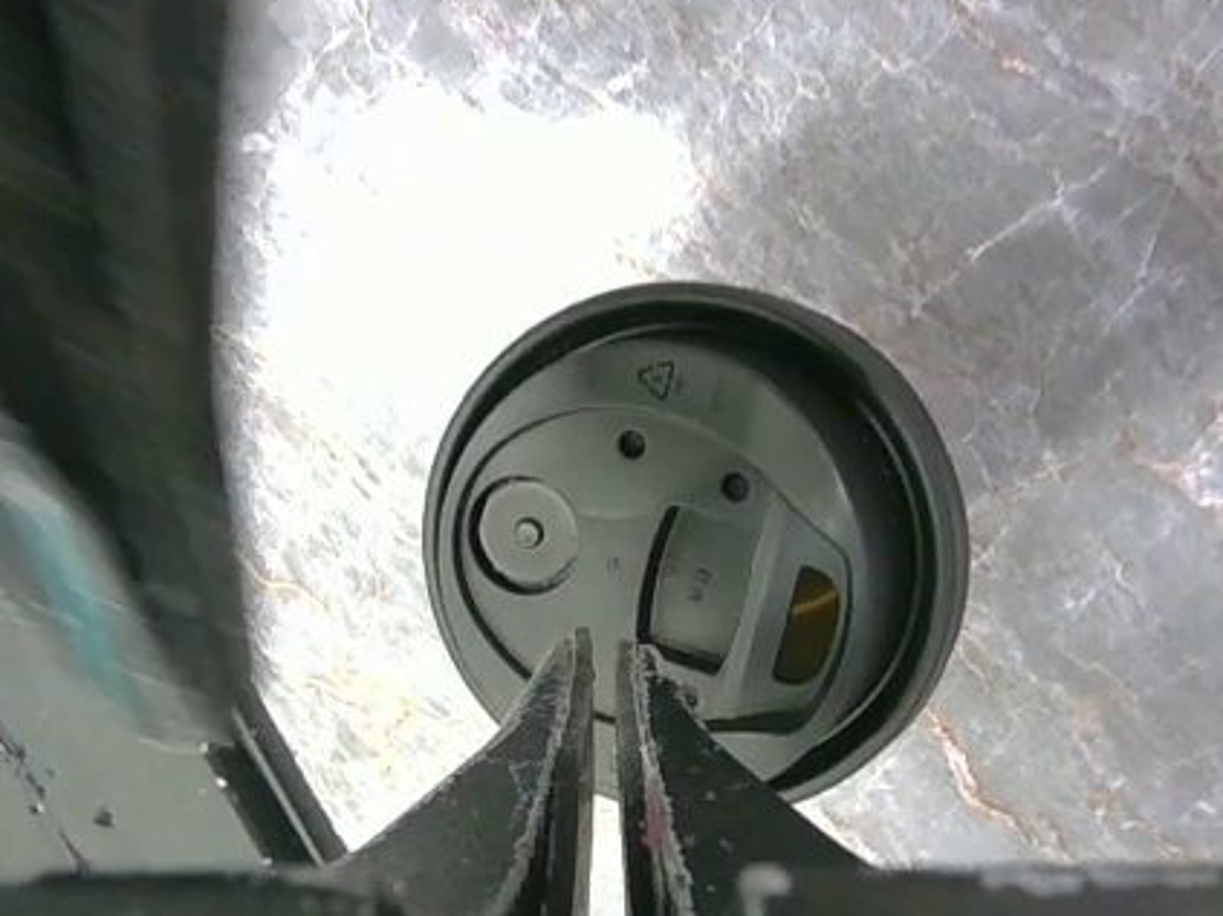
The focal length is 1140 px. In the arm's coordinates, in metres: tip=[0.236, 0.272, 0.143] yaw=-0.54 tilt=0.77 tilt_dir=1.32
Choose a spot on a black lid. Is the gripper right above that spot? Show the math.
Black lid: at (692, 469)
Spot straight below the gripper: (650, 628)
Offset right in the image: about 0.007 m
Offset up in the image: about 0.025 m
Image right, in the arm's axes = (cos(yaw), sin(yaw)) = (cos(-0.54), sin(-0.54)) = (0.858, -0.514)
Image up, in the arm's axes = (-sin(yaw), cos(yaw)) = (0.514, 0.858)
Move = offset right * image right + offset up * image up = 0.007 * (0.858, -0.514) + 0.025 * (0.514, 0.858) = (0.019, 0.018) m
New position = tip + move = (0.236, 0.272) + (0.019, 0.018) = (0.255, 0.290) m
Length of the move = sqrt(0.019^2 + 0.018^2) = 0.026 m
Lined up (within 0.02 m)? 0.026 >= 0.02, so no
